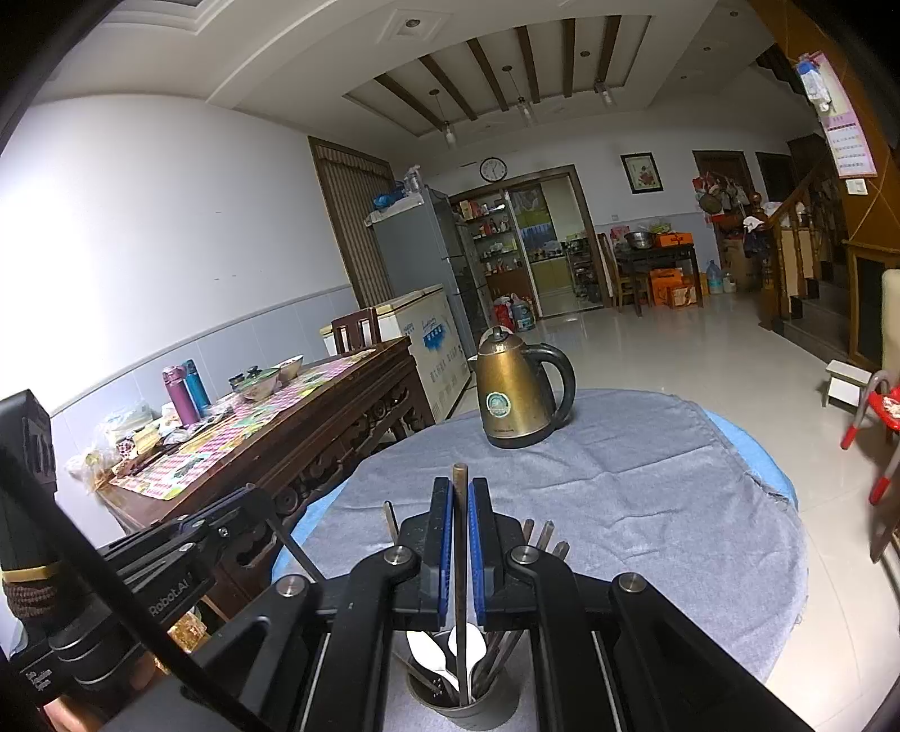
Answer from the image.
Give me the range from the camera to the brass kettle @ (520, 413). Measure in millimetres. 669 mm
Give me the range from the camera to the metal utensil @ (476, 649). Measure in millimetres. 217 mm
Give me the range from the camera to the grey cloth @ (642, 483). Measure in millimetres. 468 mm
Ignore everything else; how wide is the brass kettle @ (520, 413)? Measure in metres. 0.197 m
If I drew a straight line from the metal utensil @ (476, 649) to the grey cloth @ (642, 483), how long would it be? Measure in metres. 0.375 m
